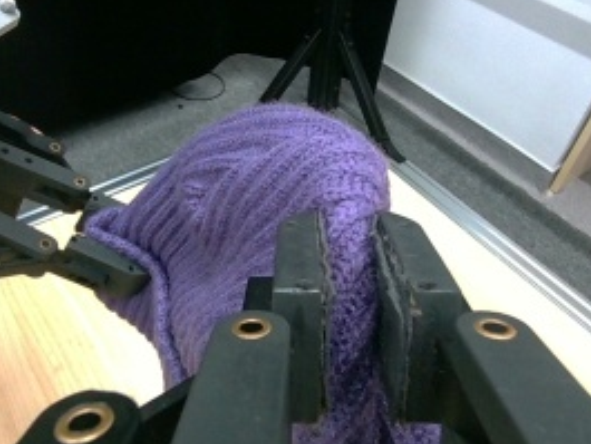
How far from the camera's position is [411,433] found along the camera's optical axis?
0.089 meters

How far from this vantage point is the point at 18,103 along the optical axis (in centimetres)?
130.0

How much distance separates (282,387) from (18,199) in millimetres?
220

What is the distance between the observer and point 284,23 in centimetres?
170.3

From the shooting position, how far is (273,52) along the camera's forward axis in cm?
177.1

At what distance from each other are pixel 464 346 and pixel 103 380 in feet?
1.261

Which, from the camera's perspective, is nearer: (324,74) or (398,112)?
(324,74)

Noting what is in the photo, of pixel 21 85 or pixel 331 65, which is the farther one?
pixel 331 65

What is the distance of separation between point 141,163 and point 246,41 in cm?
59.4

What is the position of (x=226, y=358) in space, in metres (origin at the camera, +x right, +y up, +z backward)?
(-0.009, -0.018, -0.063)

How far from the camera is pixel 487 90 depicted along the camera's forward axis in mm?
1478

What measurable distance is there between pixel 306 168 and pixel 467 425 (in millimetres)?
74

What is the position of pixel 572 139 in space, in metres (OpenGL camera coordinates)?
(0.768, 0.229, -1.323)

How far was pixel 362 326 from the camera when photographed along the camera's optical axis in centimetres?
9.0

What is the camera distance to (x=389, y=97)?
176.9 centimetres

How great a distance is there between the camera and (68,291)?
0.446 m

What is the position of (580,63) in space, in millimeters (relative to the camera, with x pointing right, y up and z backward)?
(729, 405, -1215)

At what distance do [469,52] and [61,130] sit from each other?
4.089 ft

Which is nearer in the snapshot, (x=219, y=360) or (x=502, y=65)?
(x=219, y=360)

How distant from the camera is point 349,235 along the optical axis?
10.1 centimetres

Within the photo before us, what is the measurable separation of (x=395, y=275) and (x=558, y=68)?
4.679 feet

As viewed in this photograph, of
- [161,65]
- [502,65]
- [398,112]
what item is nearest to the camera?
[502,65]

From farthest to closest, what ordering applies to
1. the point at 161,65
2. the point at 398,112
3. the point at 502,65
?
the point at 398,112, the point at 161,65, the point at 502,65
